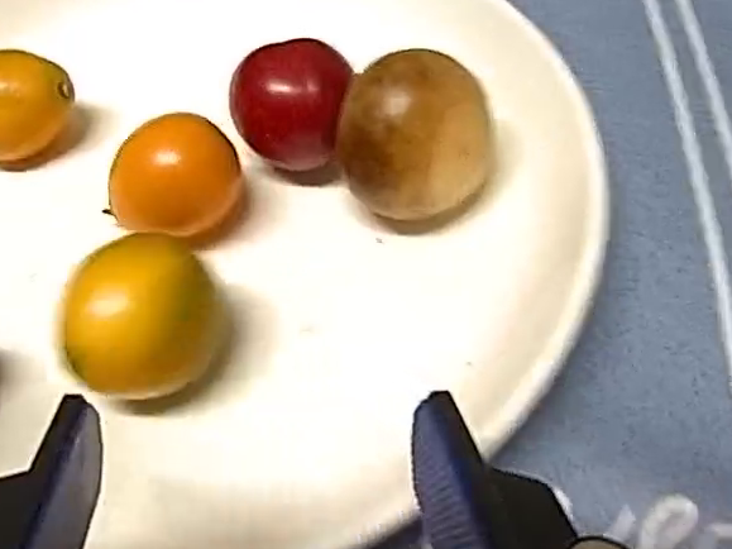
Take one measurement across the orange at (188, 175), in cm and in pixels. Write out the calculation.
True size: about 3.5 cm
Edges: (111, 166), (242, 182)
Size in pixels = sqrt((242 - 111)^2 + (182 - 166)^2) = 132 px
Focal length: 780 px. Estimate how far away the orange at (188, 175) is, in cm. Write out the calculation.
Distance = focal length * true size / size in pixels = 780 * 3.5 / 132 = 20.7 cm
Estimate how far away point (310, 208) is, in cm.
22.3
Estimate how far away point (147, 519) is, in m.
0.165
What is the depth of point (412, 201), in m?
0.196
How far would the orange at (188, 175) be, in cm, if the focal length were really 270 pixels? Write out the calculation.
Distance = focal length * true size / size in pixels = 270 * 3.5 / 132 = 7.2 cm
